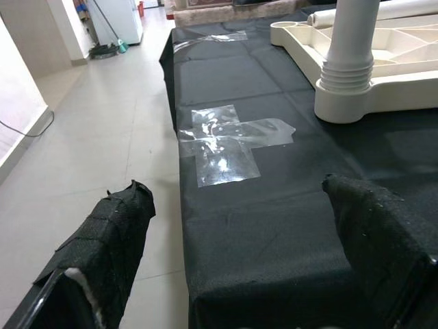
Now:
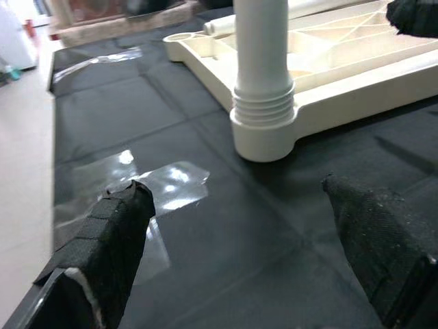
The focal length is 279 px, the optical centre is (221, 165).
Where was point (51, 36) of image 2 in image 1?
[168, 16]
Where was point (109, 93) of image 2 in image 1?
[218, 64]
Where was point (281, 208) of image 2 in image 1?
[350, 159]
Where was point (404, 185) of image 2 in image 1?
out of view
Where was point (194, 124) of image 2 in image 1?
[287, 95]
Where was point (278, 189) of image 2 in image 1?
[350, 147]
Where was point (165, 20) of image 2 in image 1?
[267, 12]
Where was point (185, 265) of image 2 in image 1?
[270, 178]
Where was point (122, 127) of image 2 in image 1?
[228, 89]
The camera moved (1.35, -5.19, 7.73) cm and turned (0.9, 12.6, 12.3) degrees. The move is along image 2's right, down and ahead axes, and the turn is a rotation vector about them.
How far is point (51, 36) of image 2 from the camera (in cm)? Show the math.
Same point in image 1: (168, 16)
Lens distortion: small
Without the rotation = (168, 16) rotated by (-0.9, -12.6, -12.3) degrees = (68, 32)
Disparity in x = 68 − 51 = 17 px
Pixels from centre = 68 − 221 = -153 px
Depth = (focal length × move right − pixels from centre × move ahead) / disparity = (279 × 1.35 − (-153) × 7.73) / 17 = (376.65 − (-1182.69)) / 17 = 1559.34 / 17 = 91.7 cm
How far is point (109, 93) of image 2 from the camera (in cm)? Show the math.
Same point in image 1: (218, 64)
Lens distortion: small
Without the rotation = (218, 64) rotated by (-0.9, -12.6, -12.3) degrees = (134, 75)
Disparity in x = 134 − 109 = 25 px
Pixels from centre = 134 − 221 = -87 px
Depth = (focal length × move right − pixels from centre × move ahead) / disparity = (279 × 1.35 − (-87) × 7.73) / 25 = (376.65 − (-672.51)) / 25 = 1049.16 / 25 = 42.0 cm
